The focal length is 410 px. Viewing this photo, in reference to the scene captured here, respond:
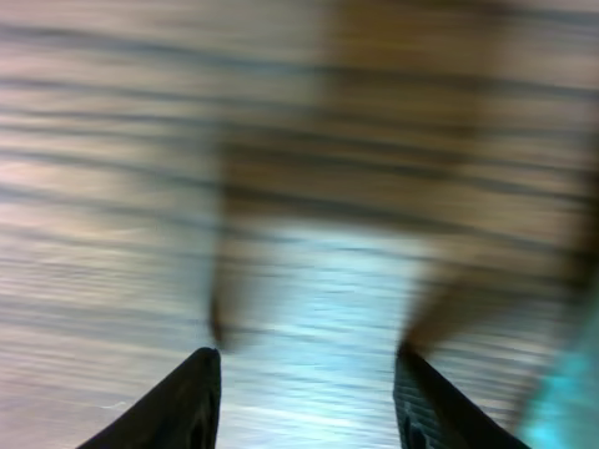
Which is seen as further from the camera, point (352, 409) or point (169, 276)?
point (352, 409)

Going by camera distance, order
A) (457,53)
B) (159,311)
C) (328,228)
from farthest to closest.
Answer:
(159,311) → (328,228) → (457,53)

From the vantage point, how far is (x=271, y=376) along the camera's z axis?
0.105 m

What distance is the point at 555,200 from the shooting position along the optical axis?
2.60 inches

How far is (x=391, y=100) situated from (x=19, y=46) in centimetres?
5.8

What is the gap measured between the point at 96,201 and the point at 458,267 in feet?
0.232

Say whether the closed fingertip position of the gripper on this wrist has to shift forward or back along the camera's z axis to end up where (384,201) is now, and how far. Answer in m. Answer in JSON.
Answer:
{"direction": "back", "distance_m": 0.024}

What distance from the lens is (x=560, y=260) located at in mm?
73

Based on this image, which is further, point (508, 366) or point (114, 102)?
point (508, 366)

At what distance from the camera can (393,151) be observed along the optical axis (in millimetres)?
65

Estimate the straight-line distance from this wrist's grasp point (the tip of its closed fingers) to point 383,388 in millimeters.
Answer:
21

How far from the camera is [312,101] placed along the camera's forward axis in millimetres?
62

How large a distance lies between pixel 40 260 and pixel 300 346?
61 mm

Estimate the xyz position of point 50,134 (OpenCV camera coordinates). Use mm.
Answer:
(-43, -16, 71)

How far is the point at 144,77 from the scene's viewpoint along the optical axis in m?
0.063

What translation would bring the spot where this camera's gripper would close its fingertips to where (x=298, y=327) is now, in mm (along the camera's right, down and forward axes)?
(-3, -11, -2)

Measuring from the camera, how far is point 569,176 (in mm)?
63

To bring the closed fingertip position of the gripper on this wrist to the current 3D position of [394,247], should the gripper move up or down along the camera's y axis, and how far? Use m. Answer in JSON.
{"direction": "up", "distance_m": 0.030}

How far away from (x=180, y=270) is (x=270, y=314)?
22 mm

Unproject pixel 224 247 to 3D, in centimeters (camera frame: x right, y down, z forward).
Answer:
(-1.5, 0.5, 8.2)

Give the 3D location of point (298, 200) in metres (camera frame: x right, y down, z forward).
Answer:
(0.000, -0.004, 0.073)

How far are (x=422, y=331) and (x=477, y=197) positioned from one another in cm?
3.5

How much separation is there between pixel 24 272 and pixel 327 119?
3.10 inches

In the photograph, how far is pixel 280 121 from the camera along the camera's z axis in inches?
2.55

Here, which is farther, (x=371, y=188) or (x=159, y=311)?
(x=159, y=311)

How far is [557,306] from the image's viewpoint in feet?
0.260

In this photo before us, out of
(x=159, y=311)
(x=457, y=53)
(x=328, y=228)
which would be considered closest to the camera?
(x=457, y=53)
